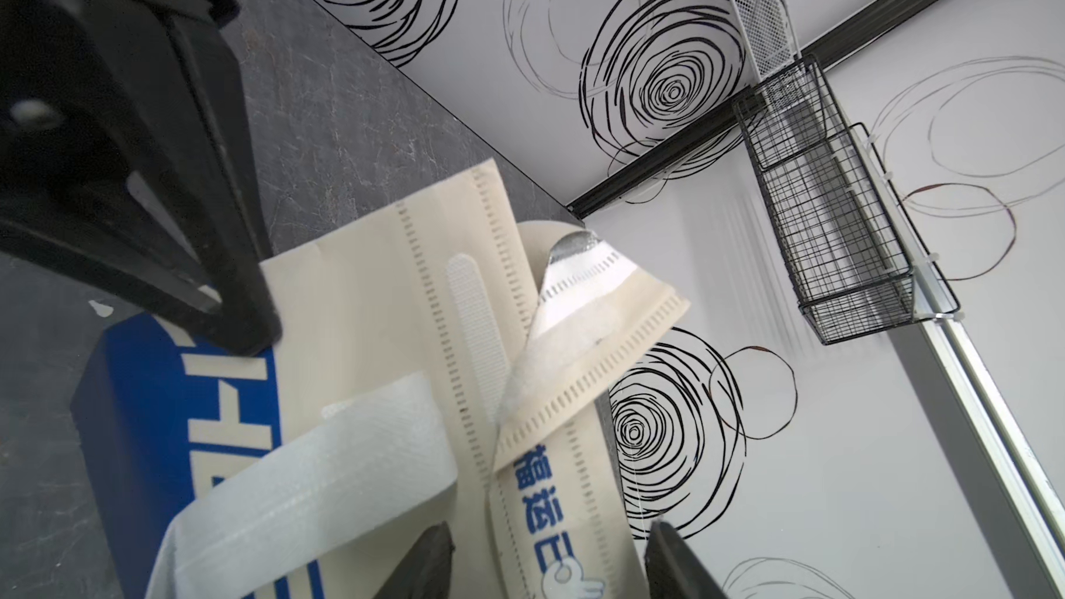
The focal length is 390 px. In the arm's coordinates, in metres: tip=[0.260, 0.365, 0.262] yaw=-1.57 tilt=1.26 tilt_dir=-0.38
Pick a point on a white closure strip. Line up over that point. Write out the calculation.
White closure strip: pixel (204, 568)
Where the gripper would land: (552, 541)
Error right in the picture ≈ -0.047 m
Error up in the picture ≈ -0.005 m
Picture right, in the arm's axes = (cos(yaw), sin(yaw)) = (cos(-1.57), sin(-1.57)) = (0.001, -1.000)
Picture up, in the arm's axes = (-sin(yaw), cos(yaw)) = (1.000, 0.001)
Move = error right * picture right + error up * picture up = -0.047 * (0.001, -1.000) + (-0.005) * (1.000, 0.001) = (-0.005, 0.047) m
Target = tip + move = (0.260, 0.365) + (-0.005, 0.047) = (0.255, 0.412) m
Distance to move = sqrt((-0.005)^2 + 0.047^2) = 0.047 m
Lined up before moving (within 0.02 m)? 0.047 >= 0.02, so no
